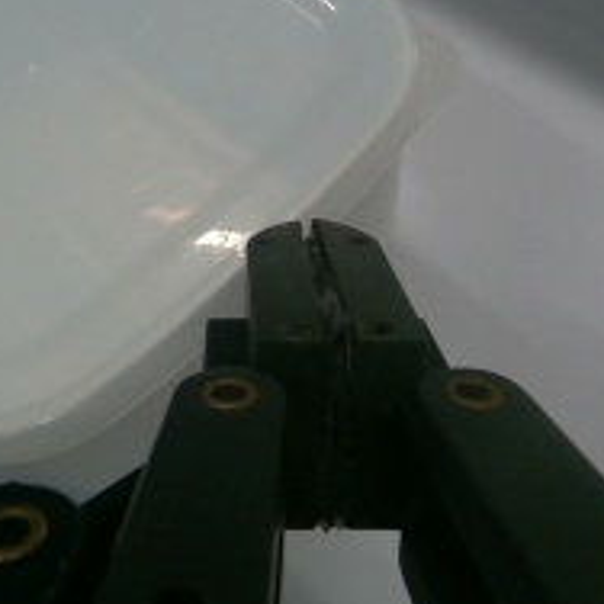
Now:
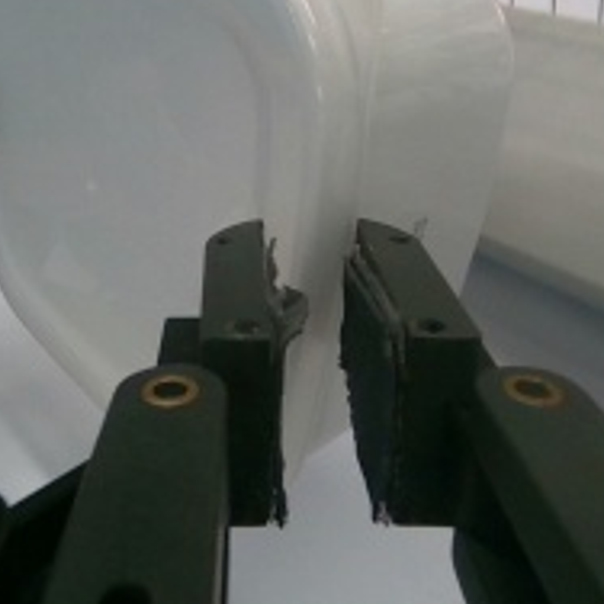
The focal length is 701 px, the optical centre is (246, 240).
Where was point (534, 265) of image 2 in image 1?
out of view
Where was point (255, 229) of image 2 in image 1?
moved
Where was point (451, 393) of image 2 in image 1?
on the gripper
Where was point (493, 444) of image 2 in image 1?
on the gripper
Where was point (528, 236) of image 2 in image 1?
out of view
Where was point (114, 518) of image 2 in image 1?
on the gripper
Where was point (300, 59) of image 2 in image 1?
out of view
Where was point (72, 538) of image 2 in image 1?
on the gripper
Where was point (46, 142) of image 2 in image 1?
out of view
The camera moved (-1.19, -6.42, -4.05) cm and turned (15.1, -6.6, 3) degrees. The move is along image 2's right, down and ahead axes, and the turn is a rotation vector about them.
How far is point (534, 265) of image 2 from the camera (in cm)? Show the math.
Match in image 1: out of view, so can't triangulate
Depth by eye ≈ 26.6 cm
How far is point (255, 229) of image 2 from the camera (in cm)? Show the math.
Match in image 1: it moved, so can't triangulate
Depth by eye ≈ 10.5 cm
